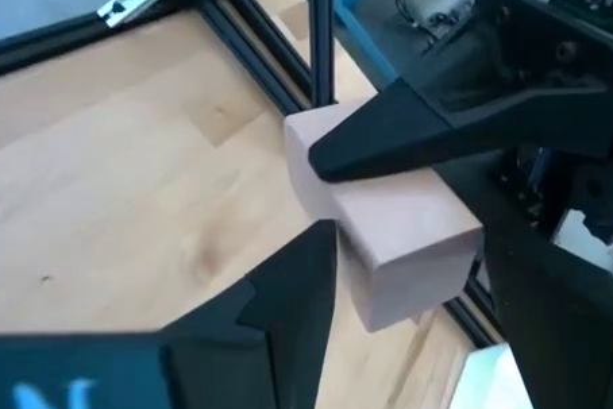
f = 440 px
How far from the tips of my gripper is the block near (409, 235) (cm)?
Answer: about 0.6 cm
